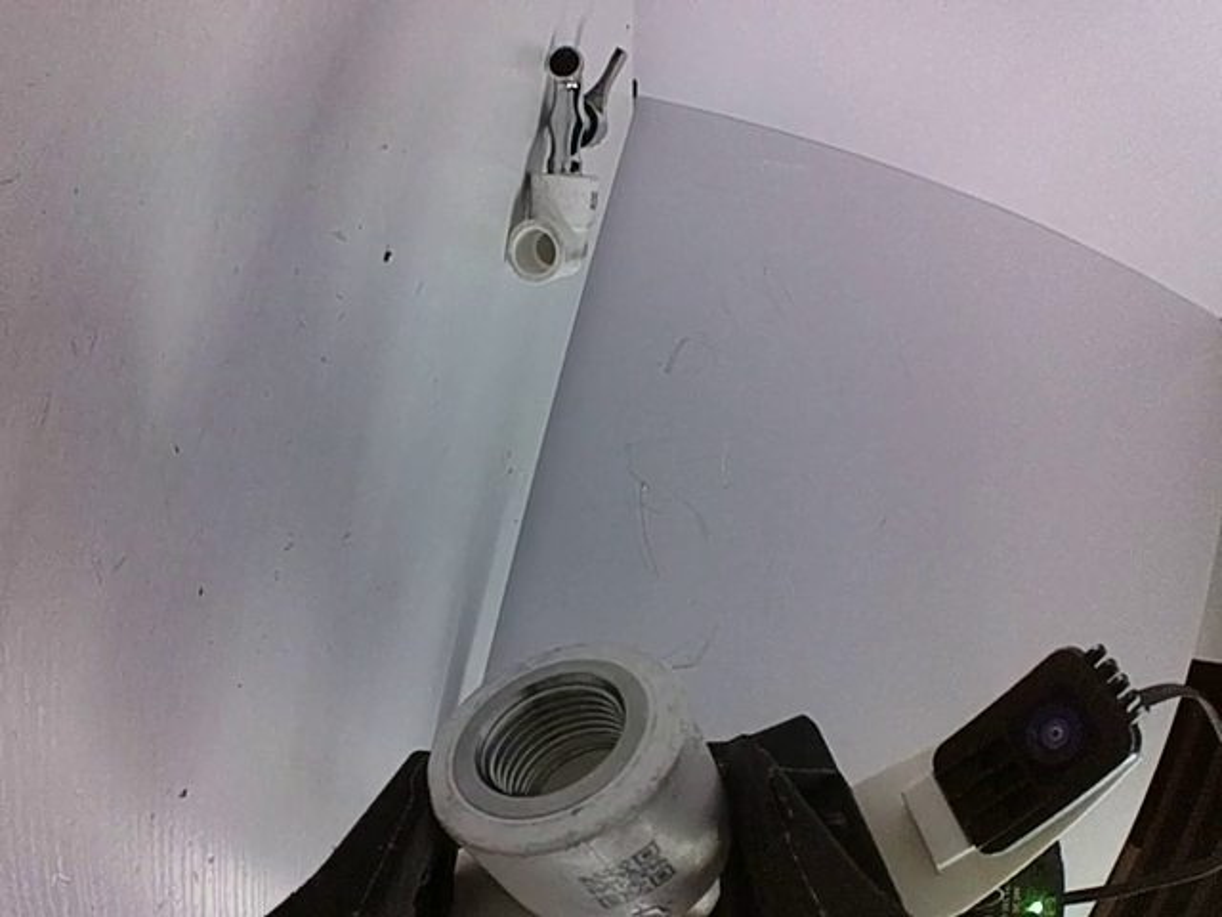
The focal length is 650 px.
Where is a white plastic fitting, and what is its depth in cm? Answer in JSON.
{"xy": [548, 243], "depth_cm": 32.7}
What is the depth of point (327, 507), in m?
0.20
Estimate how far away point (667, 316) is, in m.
0.69
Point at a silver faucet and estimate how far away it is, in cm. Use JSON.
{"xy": [575, 119], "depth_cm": 31.7}
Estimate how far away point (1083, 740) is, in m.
0.12
